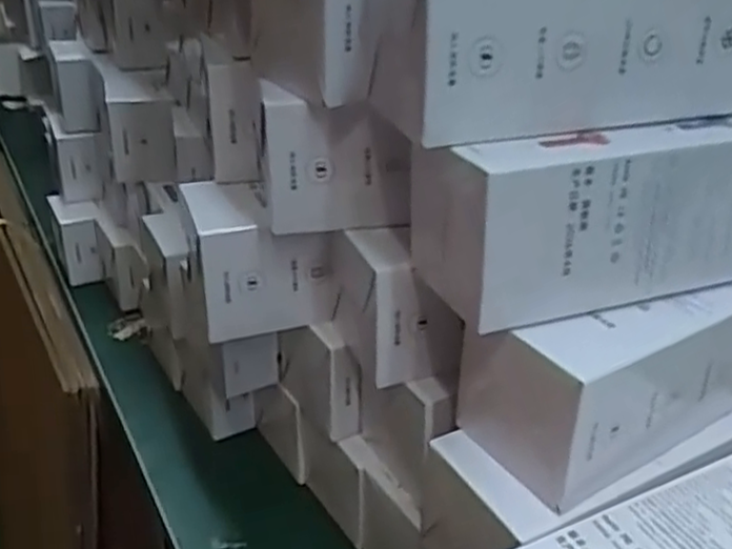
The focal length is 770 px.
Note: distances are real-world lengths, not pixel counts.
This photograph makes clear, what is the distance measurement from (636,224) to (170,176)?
41.2 centimetres

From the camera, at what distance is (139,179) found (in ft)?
2.074

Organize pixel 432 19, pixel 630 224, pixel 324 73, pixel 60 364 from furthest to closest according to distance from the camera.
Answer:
pixel 60 364 → pixel 324 73 → pixel 630 224 → pixel 432 19

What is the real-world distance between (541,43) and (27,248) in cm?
72.7

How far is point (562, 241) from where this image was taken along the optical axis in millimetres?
309

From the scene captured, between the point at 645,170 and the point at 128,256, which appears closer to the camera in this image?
the point at 645,170

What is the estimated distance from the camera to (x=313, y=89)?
364 mm

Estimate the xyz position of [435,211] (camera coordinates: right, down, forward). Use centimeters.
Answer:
(3.1, -2.8, 33.8)

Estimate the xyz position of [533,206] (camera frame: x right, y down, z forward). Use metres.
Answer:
(0.066, -0.027, 0.297)

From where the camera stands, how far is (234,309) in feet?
1.427

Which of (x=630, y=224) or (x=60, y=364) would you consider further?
(x=60, y=364)

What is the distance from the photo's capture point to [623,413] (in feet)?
1.037

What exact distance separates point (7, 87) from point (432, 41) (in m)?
0.976

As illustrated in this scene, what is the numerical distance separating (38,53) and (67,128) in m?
0.332

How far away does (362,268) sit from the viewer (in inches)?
16.83

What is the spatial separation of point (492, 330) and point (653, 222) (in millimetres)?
85

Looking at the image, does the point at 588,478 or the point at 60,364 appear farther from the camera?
the point at 60,364

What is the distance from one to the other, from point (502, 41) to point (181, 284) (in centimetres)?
31.0

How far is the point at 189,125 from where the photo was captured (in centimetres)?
54.9

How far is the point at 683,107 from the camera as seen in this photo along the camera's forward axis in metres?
0.329

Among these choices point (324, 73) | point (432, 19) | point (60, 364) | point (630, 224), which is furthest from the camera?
point (60, 364)

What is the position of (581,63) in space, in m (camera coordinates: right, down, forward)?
(0.087, -0.086, 0.307)

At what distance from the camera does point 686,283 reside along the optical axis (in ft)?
1.124
